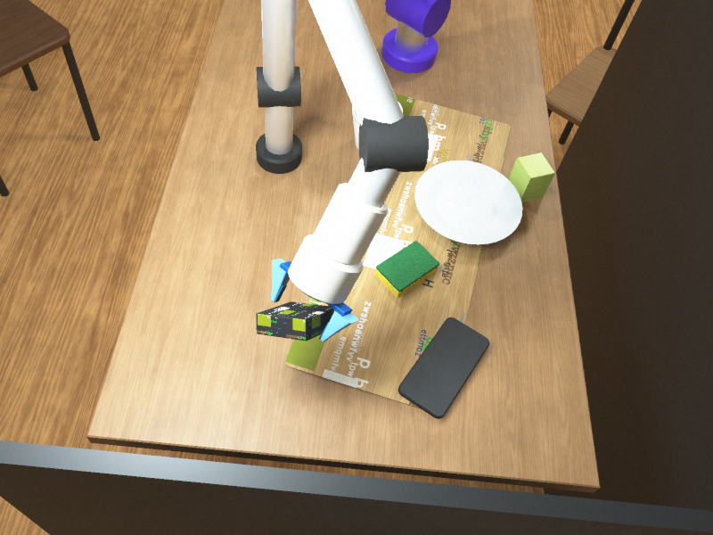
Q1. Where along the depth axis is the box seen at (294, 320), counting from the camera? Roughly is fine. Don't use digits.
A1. eighty centimetres

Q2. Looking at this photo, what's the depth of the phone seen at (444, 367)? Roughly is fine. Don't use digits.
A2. ninety-nine centimetres

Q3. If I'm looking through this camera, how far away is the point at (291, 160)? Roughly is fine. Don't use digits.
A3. one hundred seventeen centimetres

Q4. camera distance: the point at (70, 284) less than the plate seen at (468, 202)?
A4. nope

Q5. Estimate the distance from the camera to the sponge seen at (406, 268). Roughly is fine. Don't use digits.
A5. one hundred six centimetres

